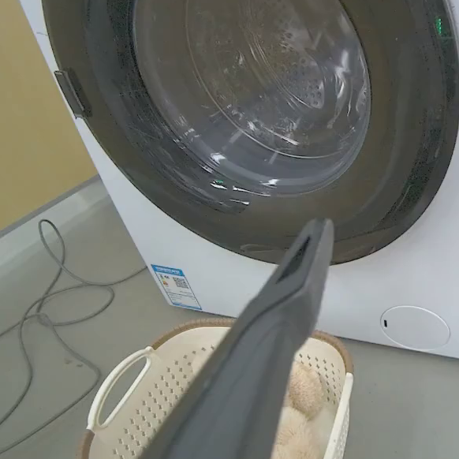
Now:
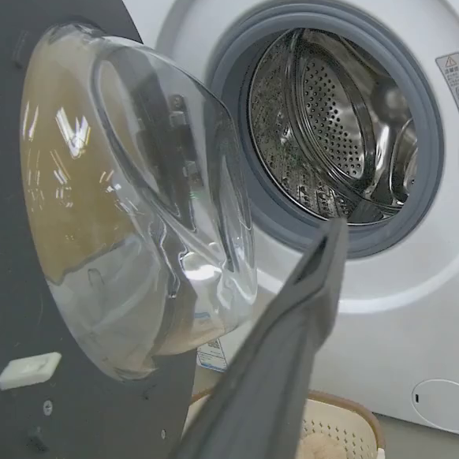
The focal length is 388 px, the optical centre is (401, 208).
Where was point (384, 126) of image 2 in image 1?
[342, 50]
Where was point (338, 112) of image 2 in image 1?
[292, 35]
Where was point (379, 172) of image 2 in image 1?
[341, 100]
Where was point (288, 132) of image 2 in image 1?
[240, 60]
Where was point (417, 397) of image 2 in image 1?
[385, 323]
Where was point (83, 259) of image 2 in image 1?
moved
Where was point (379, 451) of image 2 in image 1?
[348, 375]
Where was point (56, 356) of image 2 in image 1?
moved
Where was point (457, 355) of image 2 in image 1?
[422, 283]
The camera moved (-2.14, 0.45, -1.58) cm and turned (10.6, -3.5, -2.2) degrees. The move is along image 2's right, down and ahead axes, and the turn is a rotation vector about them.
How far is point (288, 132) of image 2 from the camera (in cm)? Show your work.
Match in image 1: (240, 60)
Lens distortion: small
Corrected for the turn = (240, 60) rotated by (-10.6, 3.5, 2.2) degrees = (279, 135)
Disparity in x = 279 - 288 = -9 px, too small to triangulate
Depth by eye ≈ 88.2 cm
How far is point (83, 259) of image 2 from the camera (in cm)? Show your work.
Match in image 1: it moved, so can't triangulate
Depth by eye ≈ 20.9 cm
